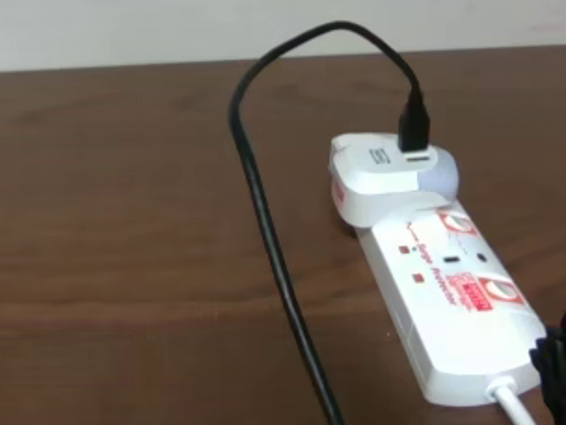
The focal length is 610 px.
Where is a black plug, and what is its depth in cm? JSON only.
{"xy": [414, 118], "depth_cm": 34.9}
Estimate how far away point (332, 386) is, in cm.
28.4
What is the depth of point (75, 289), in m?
0.34
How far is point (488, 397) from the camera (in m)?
0.27
